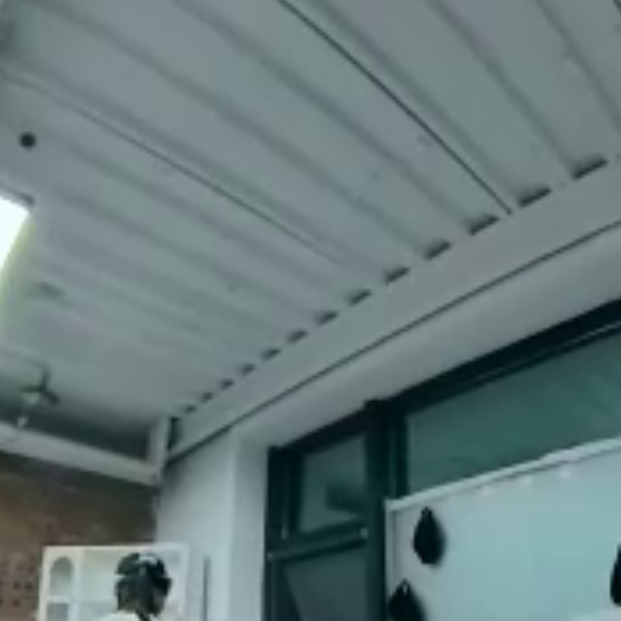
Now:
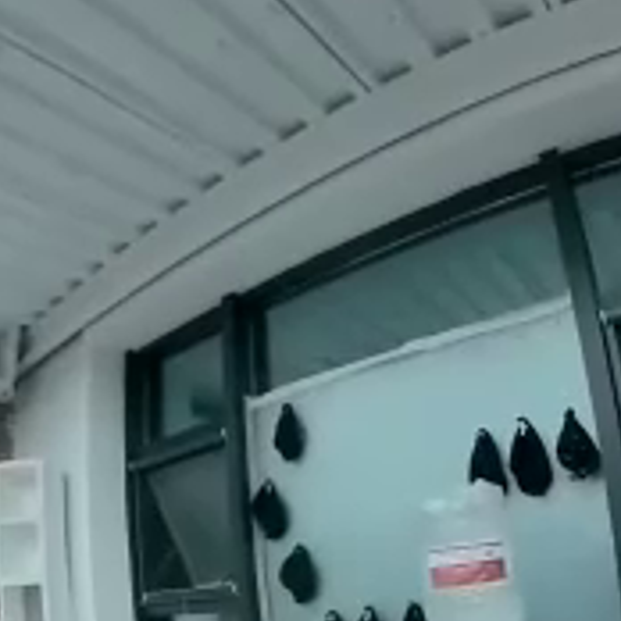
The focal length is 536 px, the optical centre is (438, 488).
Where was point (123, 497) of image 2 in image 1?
[260, 585]
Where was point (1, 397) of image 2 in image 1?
[149, 481]
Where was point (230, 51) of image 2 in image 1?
[381, 178]
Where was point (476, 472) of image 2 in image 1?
[619, 589]
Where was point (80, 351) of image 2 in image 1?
[226, 444]
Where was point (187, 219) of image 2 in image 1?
[335, 330]
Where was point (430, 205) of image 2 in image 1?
[568, 319]
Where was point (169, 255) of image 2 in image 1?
[317, 362]
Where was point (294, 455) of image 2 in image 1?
[432, 558]
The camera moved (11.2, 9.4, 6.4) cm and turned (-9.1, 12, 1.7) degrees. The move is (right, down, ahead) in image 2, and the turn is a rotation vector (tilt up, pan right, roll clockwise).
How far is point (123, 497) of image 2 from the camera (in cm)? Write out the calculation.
In image 1: (260, 585)
Lens distortion: too large to triangulate
Estimated depth ≈ 290.1 cm
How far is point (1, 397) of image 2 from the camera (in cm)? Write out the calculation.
In image 1: (149, 481)
Lens distortion: too large to triangulate
Estimated depth ≈ 305.4 cm
